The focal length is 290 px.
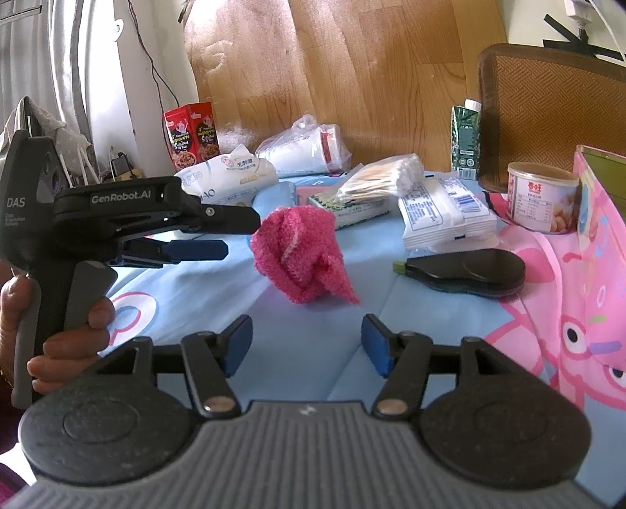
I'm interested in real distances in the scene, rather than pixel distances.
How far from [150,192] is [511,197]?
0.31 meters

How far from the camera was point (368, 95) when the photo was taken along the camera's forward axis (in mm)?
498

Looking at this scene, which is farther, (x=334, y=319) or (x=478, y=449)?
(x=334, y=319)

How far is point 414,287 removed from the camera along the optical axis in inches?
7.43

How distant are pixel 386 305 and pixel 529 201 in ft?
0.61

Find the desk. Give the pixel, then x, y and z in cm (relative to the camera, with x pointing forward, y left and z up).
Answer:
(195, 297), at (22.7, 9.0, -3.8)

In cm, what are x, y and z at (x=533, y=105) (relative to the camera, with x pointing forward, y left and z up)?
(32.1, -37.6, 23.9)

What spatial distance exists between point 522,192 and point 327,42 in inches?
18.50

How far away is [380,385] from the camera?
5.13 inches

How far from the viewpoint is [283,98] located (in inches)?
23.44

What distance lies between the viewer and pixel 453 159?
41.3cm

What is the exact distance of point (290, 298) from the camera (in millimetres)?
193

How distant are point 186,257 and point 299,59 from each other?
20.15 inches

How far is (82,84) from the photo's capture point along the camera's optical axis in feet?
2.46

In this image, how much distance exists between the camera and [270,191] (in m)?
0.33

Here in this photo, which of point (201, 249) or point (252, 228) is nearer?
point (252, 228)

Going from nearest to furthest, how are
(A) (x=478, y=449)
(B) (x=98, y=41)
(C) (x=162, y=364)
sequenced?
1. (A) (x=478, y=449)
2. (C) (x=162, y=364)
3. (B) (x=98, y=41)

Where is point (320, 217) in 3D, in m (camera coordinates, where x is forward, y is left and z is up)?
(0.193, -0.011, 0.022)
